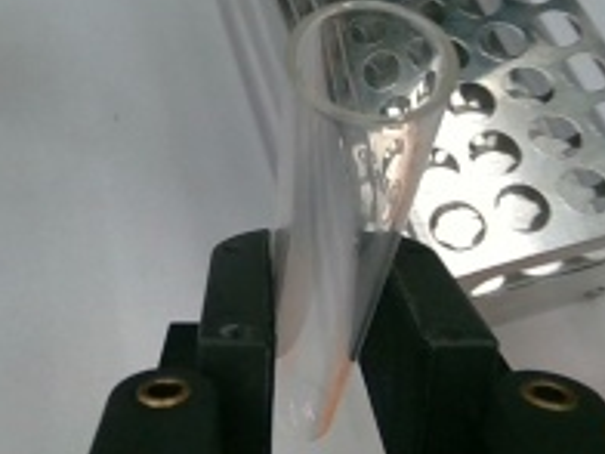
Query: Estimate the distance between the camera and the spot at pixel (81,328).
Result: 29 cm.
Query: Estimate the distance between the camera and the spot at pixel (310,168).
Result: 7 cm.
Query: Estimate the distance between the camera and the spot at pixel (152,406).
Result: 7 cm.
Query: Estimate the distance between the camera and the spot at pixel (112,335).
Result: 29 cm.
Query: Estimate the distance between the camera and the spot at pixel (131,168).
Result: 32 cm.
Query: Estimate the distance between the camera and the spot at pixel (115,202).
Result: 32 cm.
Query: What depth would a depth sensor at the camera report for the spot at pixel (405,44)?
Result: 7 cm.
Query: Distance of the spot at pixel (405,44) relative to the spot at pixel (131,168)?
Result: 27 cm.
